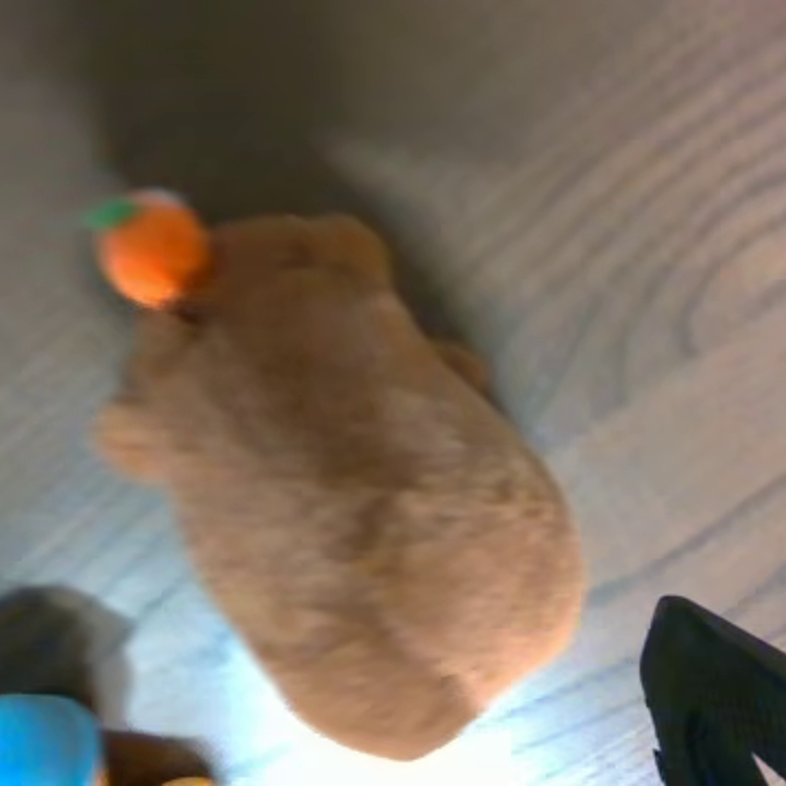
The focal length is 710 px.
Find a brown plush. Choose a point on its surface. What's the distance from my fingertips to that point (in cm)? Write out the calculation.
Where the fingertips would meet: pixel (293, 650), depth ≈ 9.5 cm
Brown plush: pixel (380, 538), depth ≈ 11.6 cm
Ahead = object depth - fingertip depth = 11.6 - 9.5 = 2.1 cm
Right of the fingertips ≈ 1.4 cm
Down from the fingertips ≈ -1.1 cm
Total distance = √(ahead² + right² + down²) = √(2.1² + 1.4² + (-1.1)²) = 2.8 cm
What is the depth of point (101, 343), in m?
0.190
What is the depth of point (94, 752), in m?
0.185
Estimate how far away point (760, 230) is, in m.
0.198
